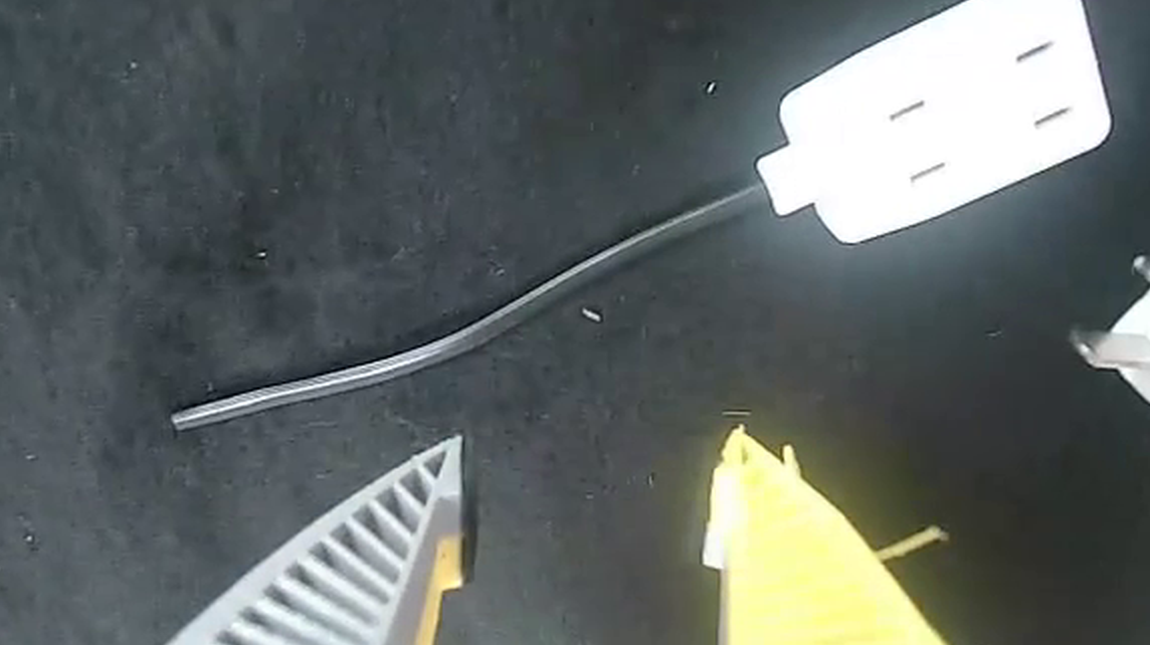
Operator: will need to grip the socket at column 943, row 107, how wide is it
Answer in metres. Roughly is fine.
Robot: 0.03 metres
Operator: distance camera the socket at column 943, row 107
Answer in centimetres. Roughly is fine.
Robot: 15 centimetres
